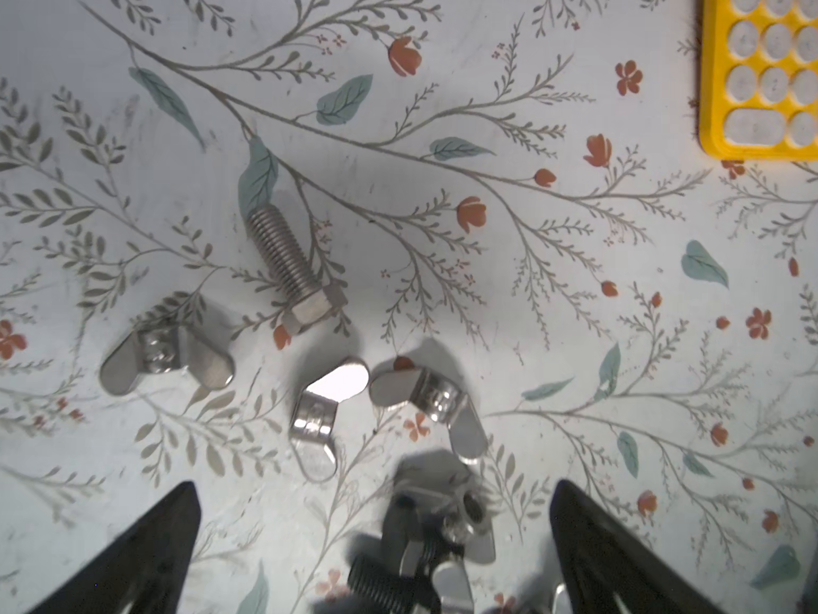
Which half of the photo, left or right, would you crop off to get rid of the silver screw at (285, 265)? left
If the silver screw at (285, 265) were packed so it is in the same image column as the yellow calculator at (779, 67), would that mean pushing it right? yes
